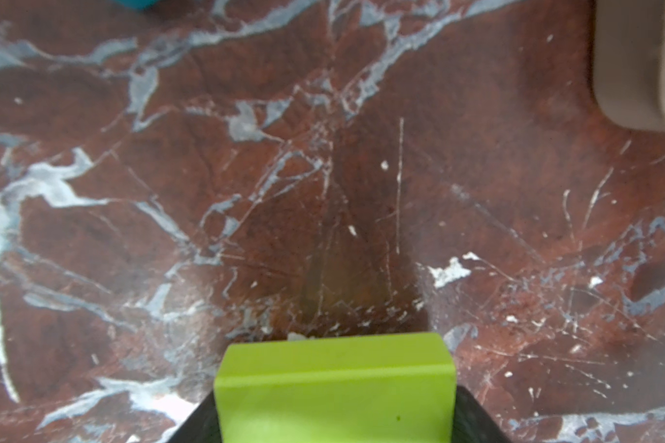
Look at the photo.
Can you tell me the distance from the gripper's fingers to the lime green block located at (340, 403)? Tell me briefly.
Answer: The distance from the fingertips to the lime green block located at (340, 403) is 1.6 centimetres.
